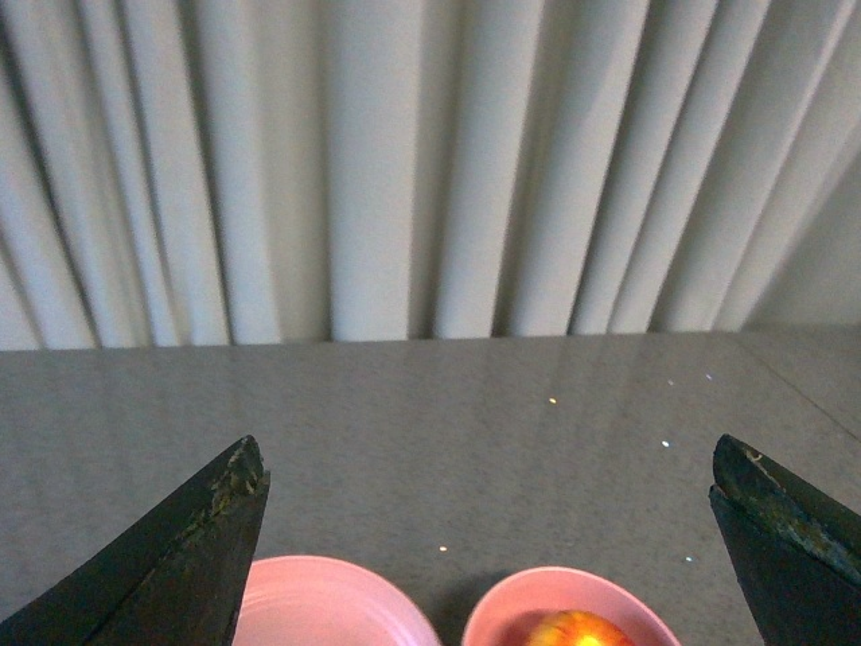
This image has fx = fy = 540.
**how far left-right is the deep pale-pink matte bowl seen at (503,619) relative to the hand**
right 0.037 m

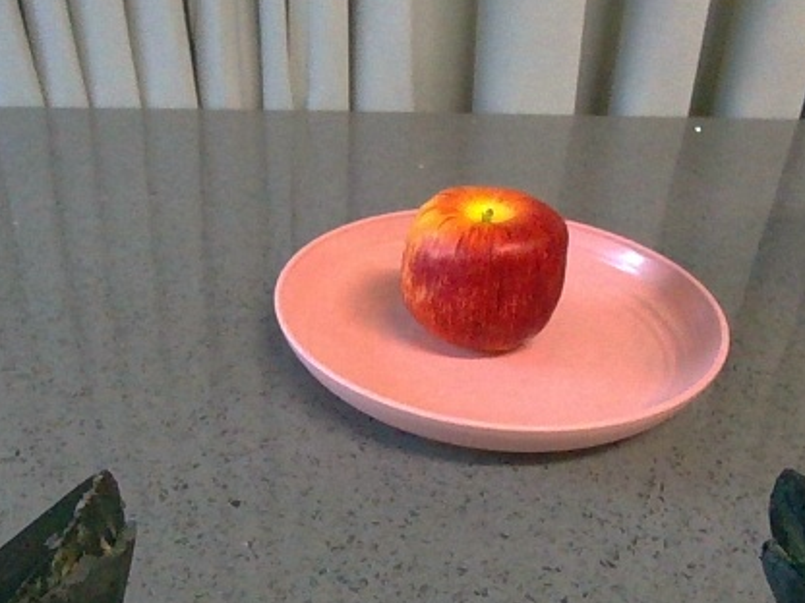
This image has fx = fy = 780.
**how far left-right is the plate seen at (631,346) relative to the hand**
right 0.113 m

